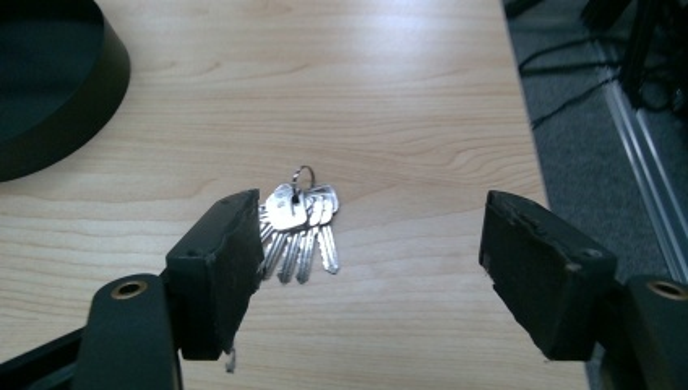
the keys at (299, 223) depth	200 millimeters
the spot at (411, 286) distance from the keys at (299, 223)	70 millimeters
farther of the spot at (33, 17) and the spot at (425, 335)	the spot at (33, 17)
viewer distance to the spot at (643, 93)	1104 millimeters
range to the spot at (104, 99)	230 millimeters
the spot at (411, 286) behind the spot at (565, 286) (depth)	117 millimeters
